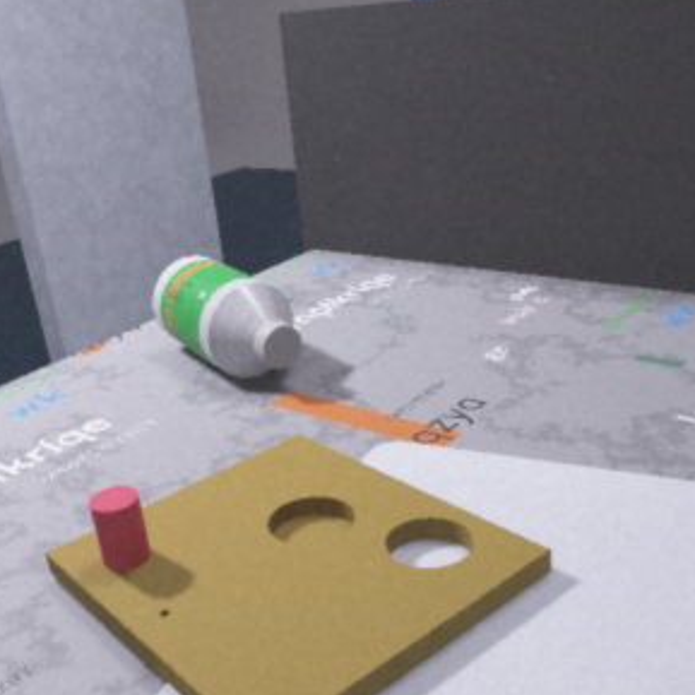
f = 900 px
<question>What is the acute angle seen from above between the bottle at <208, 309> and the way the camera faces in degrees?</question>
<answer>31</answer>
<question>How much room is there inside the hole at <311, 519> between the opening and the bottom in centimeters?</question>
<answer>1.1</answer>
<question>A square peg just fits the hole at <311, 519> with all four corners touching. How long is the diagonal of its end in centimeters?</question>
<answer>4.3</answer>
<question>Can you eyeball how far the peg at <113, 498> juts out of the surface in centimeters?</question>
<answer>3.3</answer>
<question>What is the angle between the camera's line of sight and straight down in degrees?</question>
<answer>68</answer>
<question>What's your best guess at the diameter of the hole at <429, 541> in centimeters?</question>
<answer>4.0</answer>
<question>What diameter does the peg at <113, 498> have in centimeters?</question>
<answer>2.3</answer>
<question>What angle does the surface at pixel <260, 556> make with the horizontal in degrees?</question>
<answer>0</answer>
